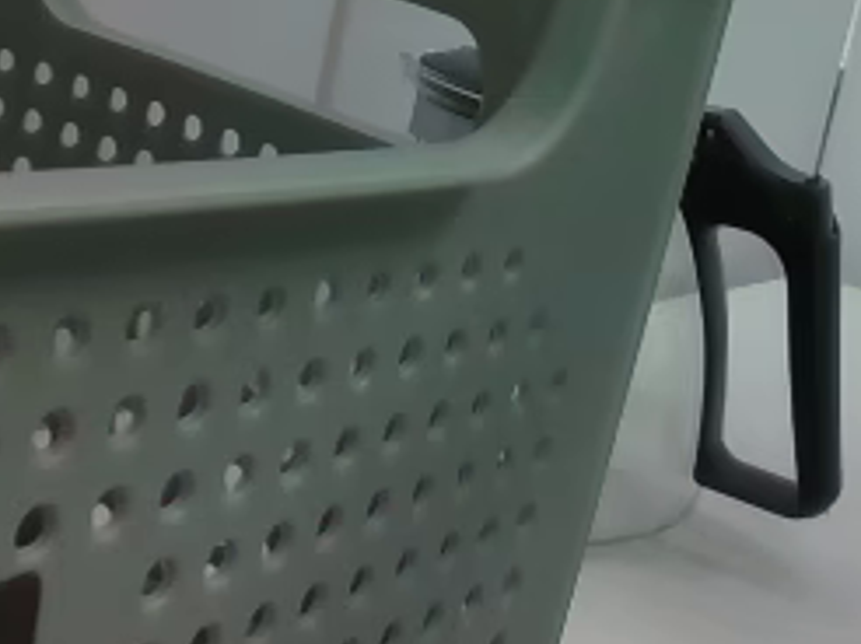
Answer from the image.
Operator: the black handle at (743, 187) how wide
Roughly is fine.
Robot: roughly 4 centimetres
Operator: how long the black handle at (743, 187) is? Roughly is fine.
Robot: roughly 10 centimetres
